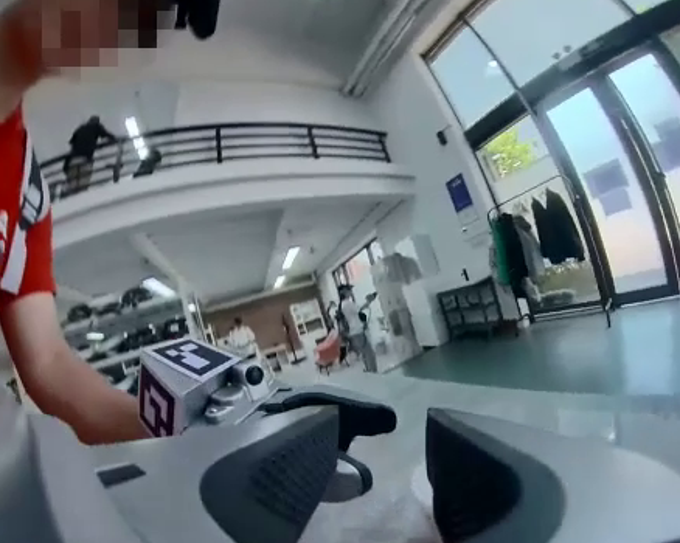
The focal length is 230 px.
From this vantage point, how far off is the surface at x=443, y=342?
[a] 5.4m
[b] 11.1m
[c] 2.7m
c
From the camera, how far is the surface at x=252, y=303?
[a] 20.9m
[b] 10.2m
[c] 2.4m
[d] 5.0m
d
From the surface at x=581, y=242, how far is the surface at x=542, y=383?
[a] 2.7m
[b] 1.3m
b
